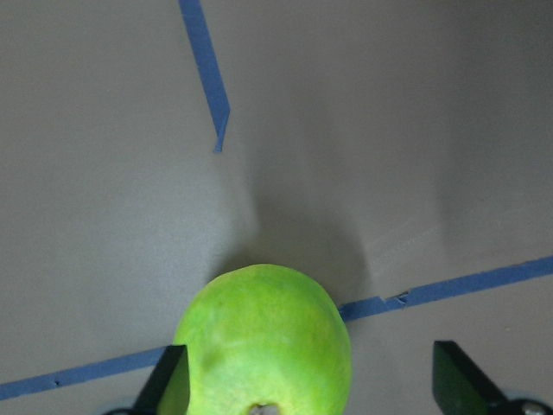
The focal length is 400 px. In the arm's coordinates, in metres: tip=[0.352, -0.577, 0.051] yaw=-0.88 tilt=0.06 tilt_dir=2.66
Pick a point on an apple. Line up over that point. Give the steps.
Apple: pixel (264, 341)
Spot straight below the gripper: (307, 352)
Gap right in the picture ≈ -0.016 m
Gap up in the picture ≈ 0.008 m
Picture right, in the arm's axes = (cos(yaw), sin(yaw)) = (cos(-0.88), sin(-0.88)) = (0.637, -0.771)
Picture up, in the arm's axes = (-sin(yaw), cos(yaw)) = (0.771, 0.637)
Move = gap right * picture right + gap up * picture up = -0.016 * (0.637, -0.771) + 0.008 * (0.771, 0.637) = (-0.004, 0.017) m
New position = tip + move = (0.352, -0.577) + (-0.004, 0.017) = (0.348, -0.560) m
Distance to move = sqrt((-0.004)^2 + 0.017^2) = 0.017 m
Already lined up (within 0.02 m)? 0.017 < 0.02, so yes
